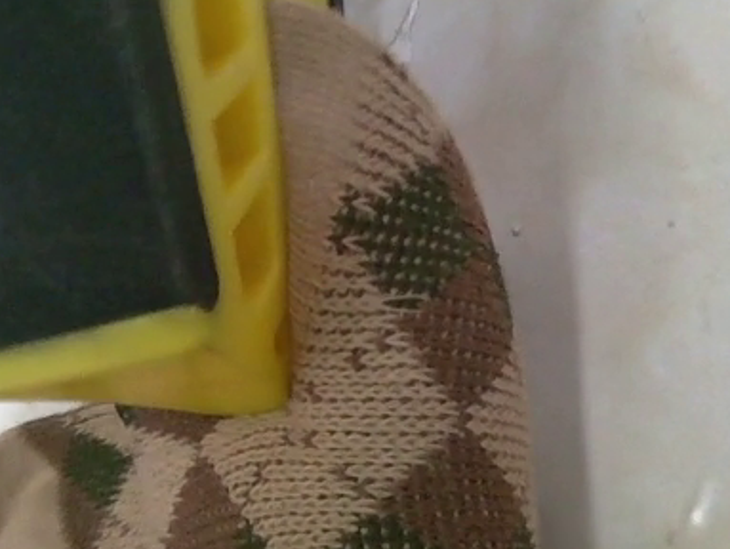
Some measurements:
[INFO] the argyle sock near (397,448) depth estimate: 8.1cm
[INFO] the point at (218,422) z-depth: 9.0cm
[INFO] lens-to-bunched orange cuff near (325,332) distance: Not found
